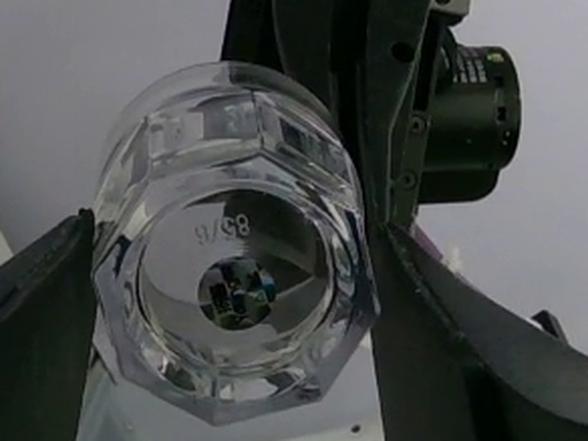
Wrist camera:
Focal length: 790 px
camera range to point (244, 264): 13.6 cm.
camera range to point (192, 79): 16.4 cm.
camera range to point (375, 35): 23.0 cm.
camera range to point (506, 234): 83.2 cm.
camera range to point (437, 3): 26.6 cm.
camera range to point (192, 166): 13.3 cm.
